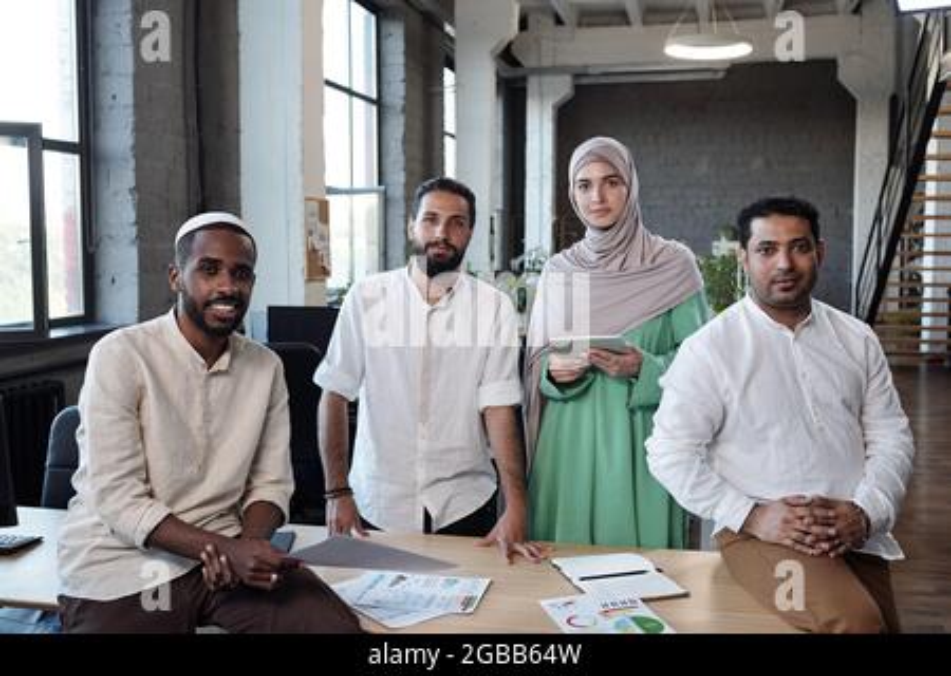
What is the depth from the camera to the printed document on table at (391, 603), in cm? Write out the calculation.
Opposite edges: (332, 588), (467, 588)
True span parallel to the image plane ≈ 24.4 cm
Apparent span = 467 - 332 = 135 px
Focal length ≈ 950 px
Distance from the camera = focal length · true span / apparent span = 950 · 24.4 / 135 = 171.7 cm
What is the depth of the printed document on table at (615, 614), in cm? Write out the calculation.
Opposite edges: (540, 602), (673, 632)
True span parallel to the image plane ≈ 24.5 cm
Apparent span = √((673 - 540)² + (632 - 602)²) = 136 px
Distance from the camera = focal length · true span / apparent span = 950 · 24.5 / 136 = 171.1 cm
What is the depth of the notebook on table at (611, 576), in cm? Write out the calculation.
Opposite edges: (552, 565), (675, 581)
True span parallel to the image plane ≈ 24.8 cm
Apparent span = √((675 - 552)² + (581 - 565)²) = 124 px
Distance from the camera = focal length · true span / apparent span = 950 · 24.8 / 124 = 190.0 cm
